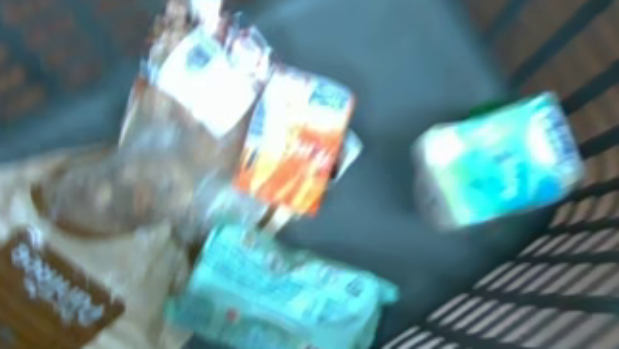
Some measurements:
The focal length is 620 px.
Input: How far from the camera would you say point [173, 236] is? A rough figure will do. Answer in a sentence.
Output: Point [173, 236] sits about 364 mm away.
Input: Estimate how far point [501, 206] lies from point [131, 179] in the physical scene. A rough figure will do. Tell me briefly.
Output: 192 mm
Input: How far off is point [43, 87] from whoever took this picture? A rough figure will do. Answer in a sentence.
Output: It's roughly 349 mm from the lens.
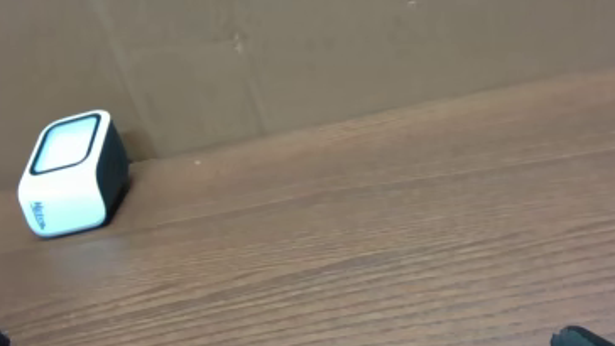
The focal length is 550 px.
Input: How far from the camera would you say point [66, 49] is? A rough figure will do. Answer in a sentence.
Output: Point [66, 49] sits about 630 mm away.
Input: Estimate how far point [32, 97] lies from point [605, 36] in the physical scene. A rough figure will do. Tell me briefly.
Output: 658 mm
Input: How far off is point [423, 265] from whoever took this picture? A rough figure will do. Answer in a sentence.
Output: It's roughly 383 mm from the lens.
